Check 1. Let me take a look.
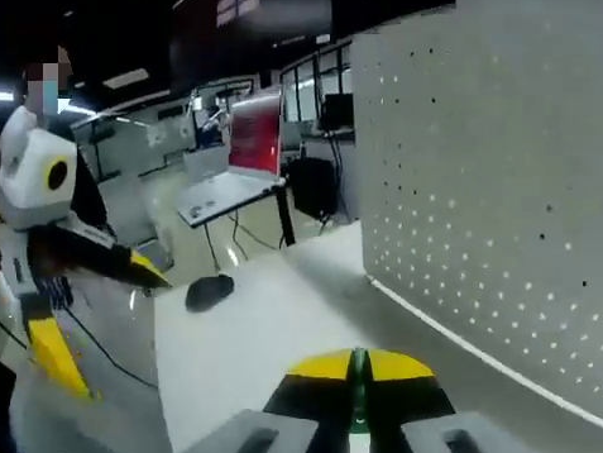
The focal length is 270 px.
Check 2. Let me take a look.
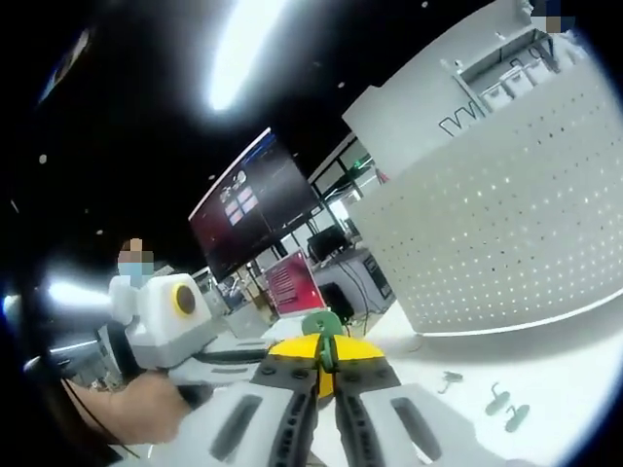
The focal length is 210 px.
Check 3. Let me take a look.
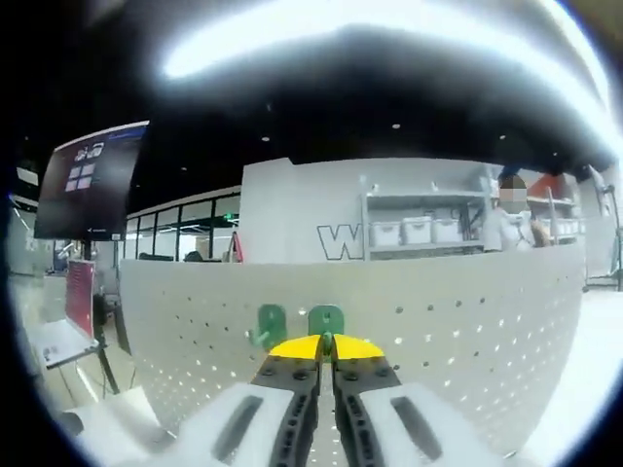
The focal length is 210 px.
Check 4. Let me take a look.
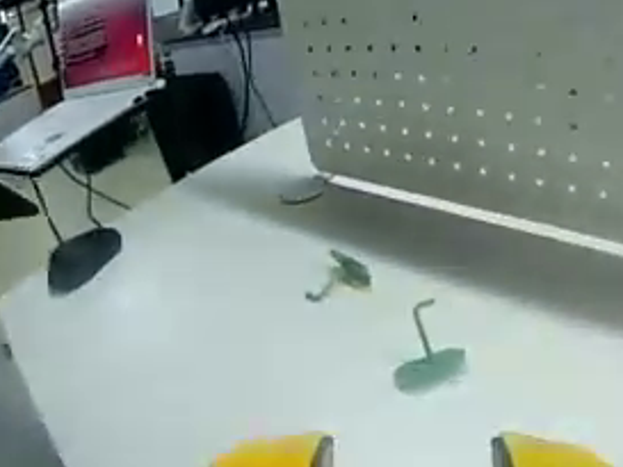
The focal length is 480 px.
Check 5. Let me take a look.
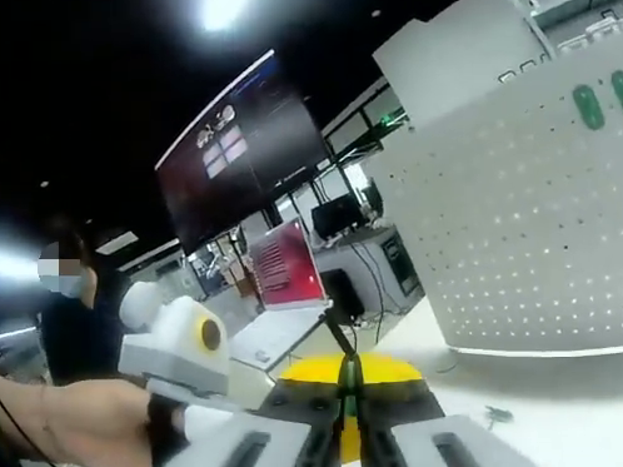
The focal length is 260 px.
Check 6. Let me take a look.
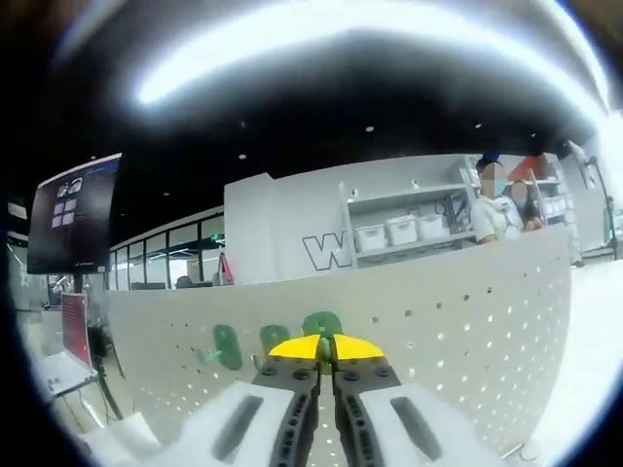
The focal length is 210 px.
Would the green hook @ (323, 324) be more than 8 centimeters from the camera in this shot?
yes

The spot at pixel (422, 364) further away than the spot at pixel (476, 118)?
no

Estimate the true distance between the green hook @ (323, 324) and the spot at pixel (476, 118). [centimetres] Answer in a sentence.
The direct distance between the green hook @ (323, 324) and the spot at pixel (476, 118) works out to 326.0 centimeters.

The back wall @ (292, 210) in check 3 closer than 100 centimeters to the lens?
no

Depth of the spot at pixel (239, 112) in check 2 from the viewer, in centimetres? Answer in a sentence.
The camera is separated from the spot at pixel (239, 112) in check 2 by 188.1 centimeters.

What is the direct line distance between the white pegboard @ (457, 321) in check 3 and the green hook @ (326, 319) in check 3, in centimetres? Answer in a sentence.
distance from the white pegboard @ (457, 321) in check 3 to the green hook @ (326, 319) in check 3 is roughly 10.7 centimeters

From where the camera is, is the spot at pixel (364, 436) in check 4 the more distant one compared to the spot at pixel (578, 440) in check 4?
yes

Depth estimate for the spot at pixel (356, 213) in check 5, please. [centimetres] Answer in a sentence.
The spot at pixel (356, 213) in check 5 lies at roughly 321.4 centimeters from the camera.

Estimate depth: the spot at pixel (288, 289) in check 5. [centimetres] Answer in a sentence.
Seen from the camera, the spot at pixel (288, 289) in check 5 lies at a depth of 78.4 centimeters.

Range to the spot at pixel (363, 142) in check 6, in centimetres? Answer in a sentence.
Seen from the camera, the spot at pixel (363, 142) in check 6 lies at a depth of 245.1 centimeters.

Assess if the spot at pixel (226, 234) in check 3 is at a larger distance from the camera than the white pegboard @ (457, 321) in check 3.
yes

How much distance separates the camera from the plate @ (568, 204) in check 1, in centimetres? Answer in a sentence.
From the lens, the plate @ (568, 204) in check 1 is about 12.5 centimeters away.

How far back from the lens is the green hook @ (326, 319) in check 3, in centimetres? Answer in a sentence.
The depth of the green hook @ (326, 319) in check 3 is 14.0 centimeters.

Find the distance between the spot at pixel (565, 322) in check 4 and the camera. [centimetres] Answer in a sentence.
Measured from the camera, the spot at pixel (565, 322) in check 4 is 28.2 centimeters away.

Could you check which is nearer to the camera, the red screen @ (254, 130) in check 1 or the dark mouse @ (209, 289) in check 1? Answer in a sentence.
Comparing the red screen @ (254, 130) in check 1 and the dark mouse @ (209, 289) in check 1, the smaller distance from the camera belongs to the dark mouse.

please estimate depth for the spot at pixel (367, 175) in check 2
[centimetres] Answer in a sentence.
The spot at pixel (367, 175) in check 2 appears at a camera distance of 391.1 centimeters.

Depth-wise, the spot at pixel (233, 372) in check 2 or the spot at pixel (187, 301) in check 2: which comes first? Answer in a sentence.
Checking the spot at pixel (233, 372) in check 2 against the spot at pixel (187, 301) in check 2, the one with less depth is the spot at pixel (233, 372) in check 2.

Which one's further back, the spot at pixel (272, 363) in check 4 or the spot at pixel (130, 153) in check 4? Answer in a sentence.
Comparing the spot at pixel (130, 153) in check 4 and the spot at pixel (272, 363) in check 4, the more distant object is the spot at pixel (130, 153) in check 4.

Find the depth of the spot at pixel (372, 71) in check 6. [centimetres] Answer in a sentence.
The spot at pixel (372, 71) in check 6 is at a depth of 140.6 centimeters.

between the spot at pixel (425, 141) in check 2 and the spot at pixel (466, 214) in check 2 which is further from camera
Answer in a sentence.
Comparing the spot at pixel (425, 141) in check 2 with the spot at pixel (466, 214) in check 2, the object at greater depth is the spot at pixel (425, 141) in check 2.

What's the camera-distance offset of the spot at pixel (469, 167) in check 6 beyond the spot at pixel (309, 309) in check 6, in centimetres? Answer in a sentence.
Relative to the spot at pixel (309, 309) in check 6, the spot at pixel (469, 167) in check 6 is further back by 187.9 centimeters.

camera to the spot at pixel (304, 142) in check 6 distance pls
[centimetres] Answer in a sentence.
Relative to the camera, the spot at pixel (304, 142) in check 6 sits at a depth of 234.4 centimeters.

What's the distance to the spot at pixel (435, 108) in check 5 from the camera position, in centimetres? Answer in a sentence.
The camera is separated from the spot at pixel (435, 108) in check 5 by 233.4 centimeters.

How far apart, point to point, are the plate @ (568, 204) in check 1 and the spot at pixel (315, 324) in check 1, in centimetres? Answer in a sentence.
From the plate @ (568, 204) in check 1 to the spot at pixel (315, 324) in check 1 it is 34.5 centimeters.

